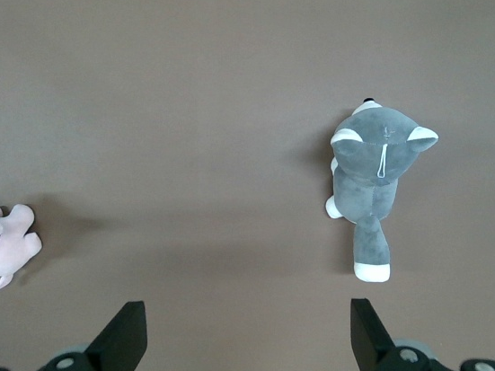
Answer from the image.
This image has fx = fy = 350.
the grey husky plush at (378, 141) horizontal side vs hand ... Right.
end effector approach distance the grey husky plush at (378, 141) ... 29.7 cm.
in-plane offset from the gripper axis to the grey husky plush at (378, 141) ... 15.3 cm to the right / 7.4 cm up.
